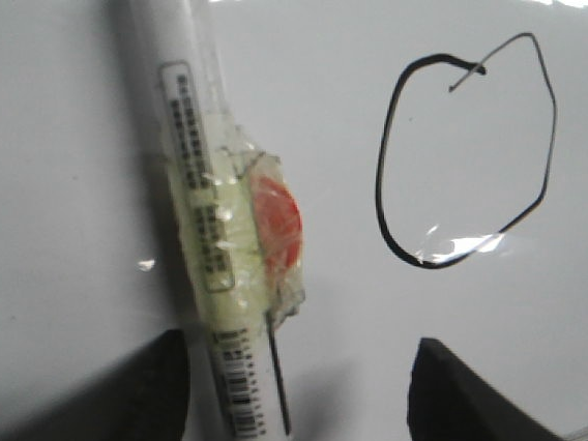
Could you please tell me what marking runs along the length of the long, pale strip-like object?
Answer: A row of dark rectangles
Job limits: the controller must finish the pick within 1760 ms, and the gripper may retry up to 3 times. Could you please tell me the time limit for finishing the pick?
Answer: The pick must be finished within 1760 ms.
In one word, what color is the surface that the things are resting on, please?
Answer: Gray
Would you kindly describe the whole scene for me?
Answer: A long, pale object with a repeating dark marking runs down the left side of the view, with a crumpled yellowish piece bearing a red patch against it. To the right, a thin black wire-like piece curves into an open loop on a pale surface. Two dark, blurry gripper fingertips show at the bottom.
I want to know how far the point at (228,280) is from the camera. (Unit: centimetres)
Answer: 10.7 cm
Say whether the point at (228,280) is left of the gripper.
Answer: Yes
